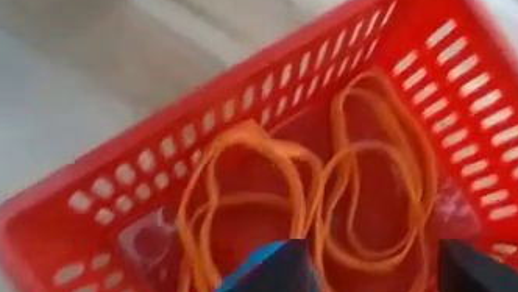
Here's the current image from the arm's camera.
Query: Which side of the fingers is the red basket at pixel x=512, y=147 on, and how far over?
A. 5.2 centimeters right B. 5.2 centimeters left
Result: A
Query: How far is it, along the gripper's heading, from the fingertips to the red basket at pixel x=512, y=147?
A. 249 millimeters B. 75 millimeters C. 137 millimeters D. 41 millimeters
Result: B
